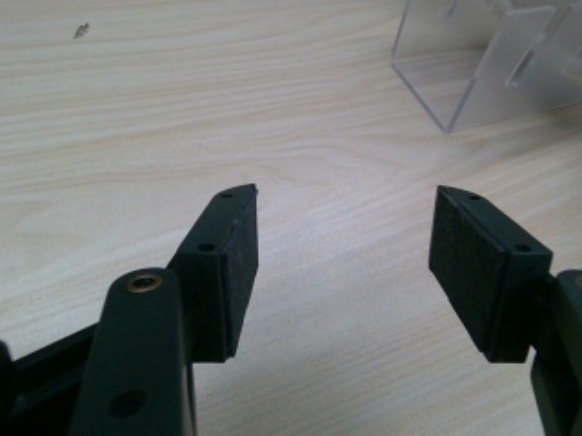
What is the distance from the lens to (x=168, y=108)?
20.8 cm

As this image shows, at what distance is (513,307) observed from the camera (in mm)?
75

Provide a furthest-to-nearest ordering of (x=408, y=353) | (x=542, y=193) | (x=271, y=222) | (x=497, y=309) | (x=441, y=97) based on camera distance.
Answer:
(x=441, y=97)
(x=542, y=193)
(x=271, y=222)
(x=408, y=353)
(x=497, y=309)

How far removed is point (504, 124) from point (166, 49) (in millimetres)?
201

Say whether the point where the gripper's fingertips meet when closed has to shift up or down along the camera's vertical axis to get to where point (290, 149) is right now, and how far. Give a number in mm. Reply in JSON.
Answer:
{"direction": "up", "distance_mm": 29}

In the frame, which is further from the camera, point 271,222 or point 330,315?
point 271,222

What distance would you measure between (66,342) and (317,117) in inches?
6.63

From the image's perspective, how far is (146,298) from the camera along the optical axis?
0.070 m

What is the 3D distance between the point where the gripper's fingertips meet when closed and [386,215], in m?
0.079

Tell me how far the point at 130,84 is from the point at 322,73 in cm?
10.6

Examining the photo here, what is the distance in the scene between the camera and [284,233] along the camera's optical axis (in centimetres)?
17.0

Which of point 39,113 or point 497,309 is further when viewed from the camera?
point 39,113

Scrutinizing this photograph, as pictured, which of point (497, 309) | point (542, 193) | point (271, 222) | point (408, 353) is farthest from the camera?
point (542, 193)

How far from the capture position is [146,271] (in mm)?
78

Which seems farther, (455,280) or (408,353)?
(408,353)

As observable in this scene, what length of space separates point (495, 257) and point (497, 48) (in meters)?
0.131

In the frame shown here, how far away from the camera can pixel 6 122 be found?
7.65 inches

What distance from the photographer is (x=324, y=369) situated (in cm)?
14.0

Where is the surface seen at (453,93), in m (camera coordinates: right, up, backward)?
(0.097, 0.074, -0.228)

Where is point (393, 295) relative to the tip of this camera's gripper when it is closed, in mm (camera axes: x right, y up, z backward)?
(29, -36, -50)

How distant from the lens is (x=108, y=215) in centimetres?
17.0

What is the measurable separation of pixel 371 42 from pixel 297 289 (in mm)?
182

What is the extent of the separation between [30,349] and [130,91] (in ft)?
0.436

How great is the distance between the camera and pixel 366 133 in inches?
8.17

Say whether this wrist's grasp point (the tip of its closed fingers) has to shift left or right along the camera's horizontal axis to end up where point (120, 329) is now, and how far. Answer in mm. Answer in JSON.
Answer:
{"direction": "left", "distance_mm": 39}

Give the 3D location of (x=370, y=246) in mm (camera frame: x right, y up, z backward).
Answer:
(34, -12, -169)

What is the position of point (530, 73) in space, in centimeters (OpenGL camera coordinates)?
(11.9, 7.2, -18.7)
